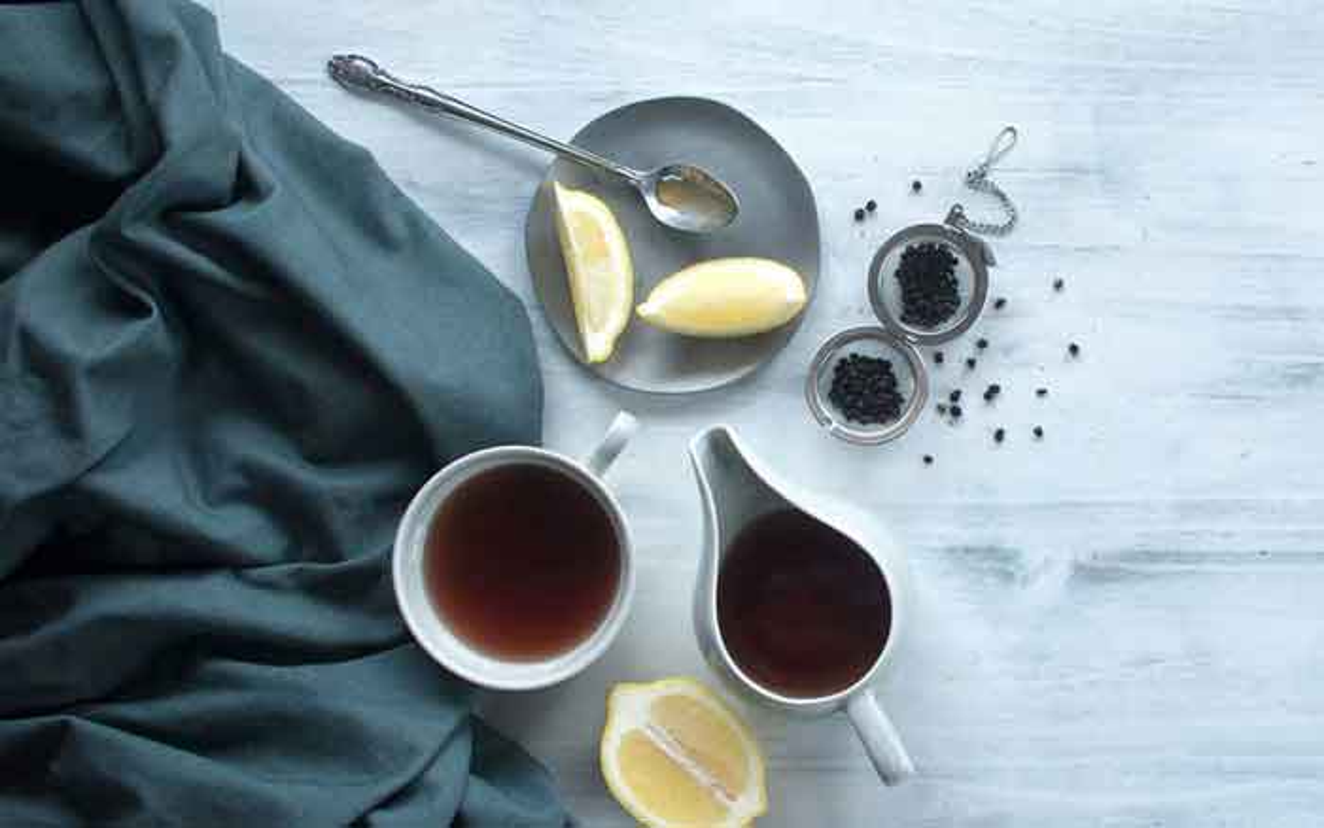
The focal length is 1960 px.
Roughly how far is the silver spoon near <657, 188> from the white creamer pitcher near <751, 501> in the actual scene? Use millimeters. 120mm
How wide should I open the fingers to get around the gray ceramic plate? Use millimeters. 105mm
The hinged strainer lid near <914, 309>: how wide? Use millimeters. 43mm
